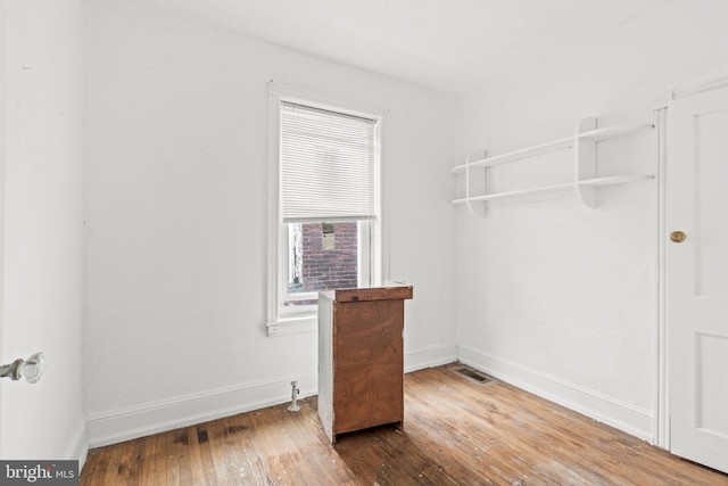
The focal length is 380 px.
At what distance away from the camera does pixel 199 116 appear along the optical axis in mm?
2451

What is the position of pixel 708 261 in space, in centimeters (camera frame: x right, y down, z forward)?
(182, 10, 199)

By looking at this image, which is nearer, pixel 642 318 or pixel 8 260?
pixel 8 260

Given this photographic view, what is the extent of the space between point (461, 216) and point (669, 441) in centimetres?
218

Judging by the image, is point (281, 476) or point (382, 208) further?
point (382, 208)

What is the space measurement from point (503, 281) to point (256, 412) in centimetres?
220

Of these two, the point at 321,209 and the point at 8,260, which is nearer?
the point at 8,260

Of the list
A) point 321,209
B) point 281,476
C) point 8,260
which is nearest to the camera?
point 8,260

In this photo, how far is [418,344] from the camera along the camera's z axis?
135 inches

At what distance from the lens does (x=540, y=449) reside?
2.15 metres

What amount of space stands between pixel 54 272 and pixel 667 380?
3188 mm

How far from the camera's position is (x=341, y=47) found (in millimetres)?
2746

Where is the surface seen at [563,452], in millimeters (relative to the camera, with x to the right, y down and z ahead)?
(1122, 1177, 2115)

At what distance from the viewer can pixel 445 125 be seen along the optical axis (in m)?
3.59

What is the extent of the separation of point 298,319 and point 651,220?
2.38 metres

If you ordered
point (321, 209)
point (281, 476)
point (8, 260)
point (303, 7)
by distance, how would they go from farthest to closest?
point (321, 209), point (303, 7), point (281, 476), point (8, 260)

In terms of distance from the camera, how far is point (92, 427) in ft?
7.05

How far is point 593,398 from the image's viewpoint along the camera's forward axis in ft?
8.30

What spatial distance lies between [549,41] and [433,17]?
884 mm

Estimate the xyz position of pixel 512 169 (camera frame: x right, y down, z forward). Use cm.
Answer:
(124, -62, 314)

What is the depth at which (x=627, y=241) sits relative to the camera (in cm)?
237

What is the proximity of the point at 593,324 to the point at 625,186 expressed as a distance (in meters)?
0.94

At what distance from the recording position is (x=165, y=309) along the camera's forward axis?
2.36 metres
